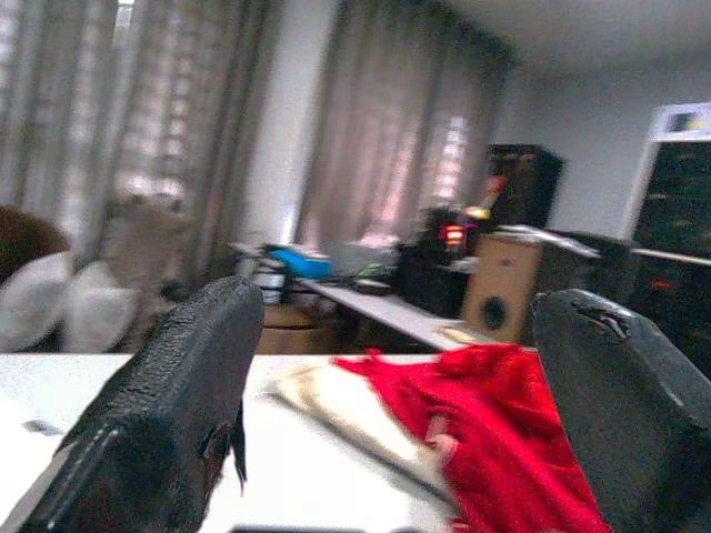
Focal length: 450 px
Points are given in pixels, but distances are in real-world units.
Now find how far the spot at pixel (594,466) is from the spot at pixel (612,452).
Answer:
0.7 cm
Depth estimate for the spot at pixel (641,321), please.
1: 7.6 cm
2: 12.1 cm
Answer:
1: 7.6 cm
In this image, which is closer: the spot at pixel (661,391) or the spot at pixel (486,405)?
1: the spot at pixel (486,405)
2: the spot at pixel (661,391)
Answer:
2: the spot at pixel (661,391)
